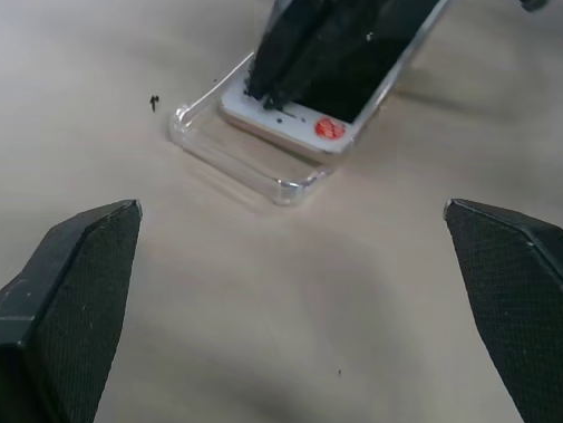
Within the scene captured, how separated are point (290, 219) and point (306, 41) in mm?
65

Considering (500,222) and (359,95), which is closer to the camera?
(500,222)

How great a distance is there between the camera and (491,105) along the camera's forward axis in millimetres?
185

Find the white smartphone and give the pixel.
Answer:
(388,23)

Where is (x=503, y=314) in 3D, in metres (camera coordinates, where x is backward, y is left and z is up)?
(-0.081, -0.040, -0.018)

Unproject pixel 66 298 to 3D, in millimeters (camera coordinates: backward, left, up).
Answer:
(-63, 32, -13)

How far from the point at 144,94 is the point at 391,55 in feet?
0.346

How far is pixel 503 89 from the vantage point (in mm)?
190

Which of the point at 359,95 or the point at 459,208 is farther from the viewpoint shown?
the point at 359,95

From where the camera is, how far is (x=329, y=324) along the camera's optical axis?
12.5 centimetres

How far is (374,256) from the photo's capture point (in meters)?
0.140

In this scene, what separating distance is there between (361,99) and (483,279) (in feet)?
0.331

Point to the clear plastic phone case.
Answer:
(232, 145)

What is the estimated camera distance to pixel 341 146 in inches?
6.26

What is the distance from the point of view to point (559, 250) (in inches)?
2.82

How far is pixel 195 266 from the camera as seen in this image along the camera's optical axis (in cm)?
13.4

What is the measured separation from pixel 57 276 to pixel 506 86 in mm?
194

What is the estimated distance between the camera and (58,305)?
6.0cm

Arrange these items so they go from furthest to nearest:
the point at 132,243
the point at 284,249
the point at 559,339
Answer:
the point at 284,249
the point at 132,243
the point at 559,339
